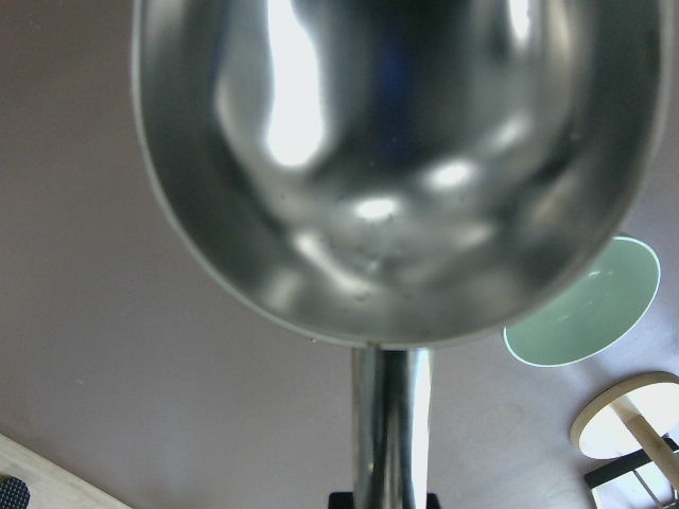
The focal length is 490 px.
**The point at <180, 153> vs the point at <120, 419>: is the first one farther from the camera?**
No.

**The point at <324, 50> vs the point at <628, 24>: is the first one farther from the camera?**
Yes.

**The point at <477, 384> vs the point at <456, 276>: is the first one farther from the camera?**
Yes.

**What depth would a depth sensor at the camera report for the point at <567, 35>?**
135 millimeters.

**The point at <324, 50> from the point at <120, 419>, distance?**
Best guess: 405 millimeters.

